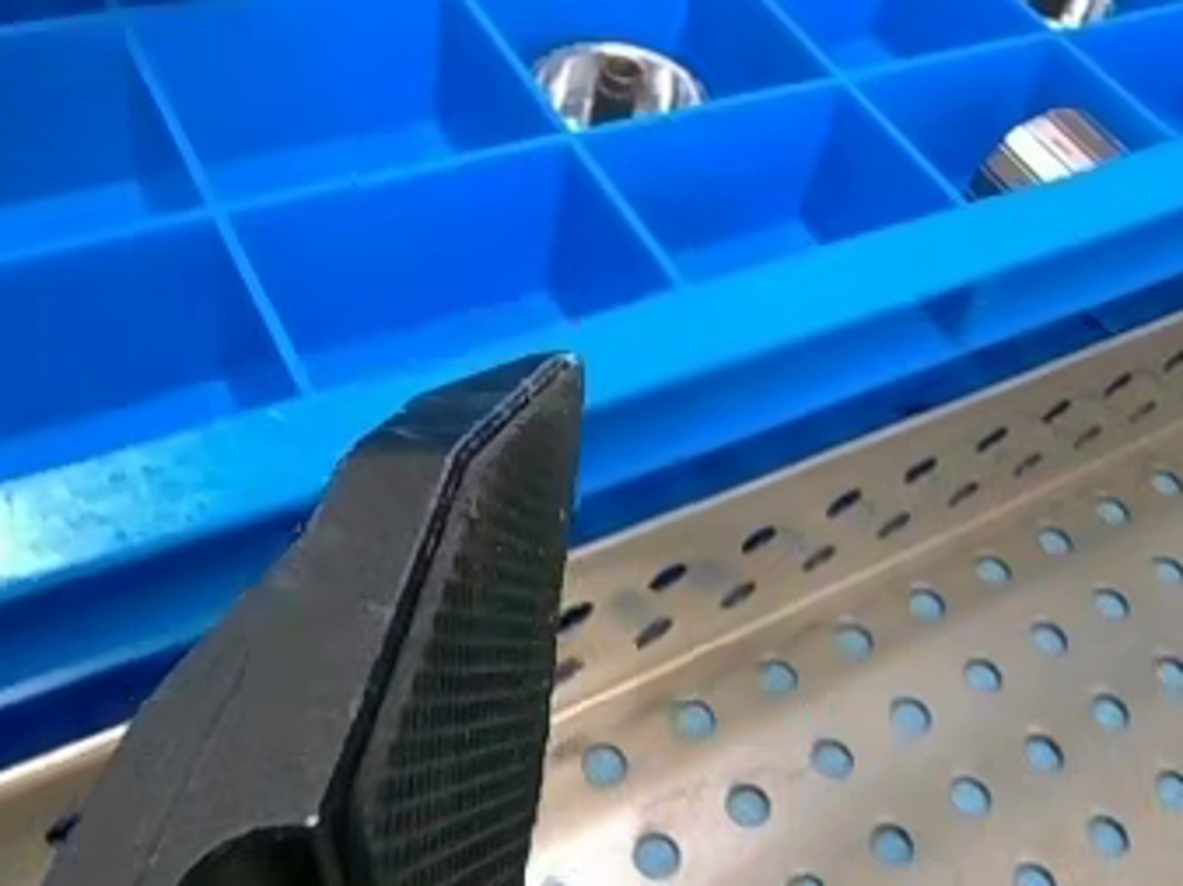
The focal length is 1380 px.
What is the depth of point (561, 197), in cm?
23.1
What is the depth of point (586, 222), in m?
0.23
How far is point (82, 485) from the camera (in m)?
0.14
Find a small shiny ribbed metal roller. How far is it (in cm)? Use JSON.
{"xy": [1034, 138], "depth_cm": 26.6}
